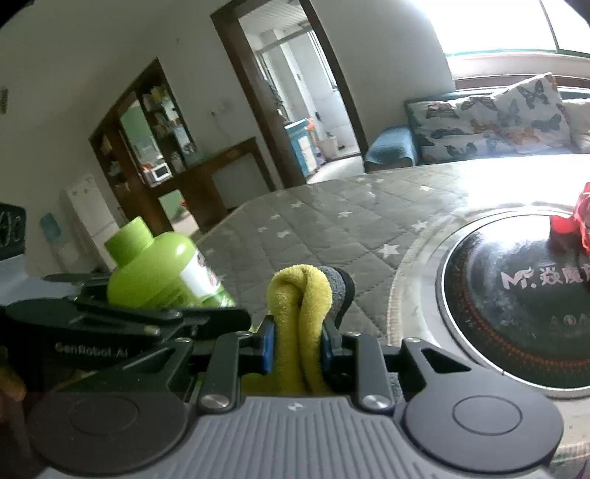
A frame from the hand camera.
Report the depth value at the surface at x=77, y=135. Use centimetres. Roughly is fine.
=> 294 centimetres.
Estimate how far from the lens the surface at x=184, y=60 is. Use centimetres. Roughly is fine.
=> 201 centimetres.
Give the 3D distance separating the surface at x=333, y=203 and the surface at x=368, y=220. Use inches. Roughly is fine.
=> 4 inches.
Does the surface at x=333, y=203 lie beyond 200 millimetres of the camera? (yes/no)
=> Yes.
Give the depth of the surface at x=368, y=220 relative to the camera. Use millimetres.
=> 371 millimetres.
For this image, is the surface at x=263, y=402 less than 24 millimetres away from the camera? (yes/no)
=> No.
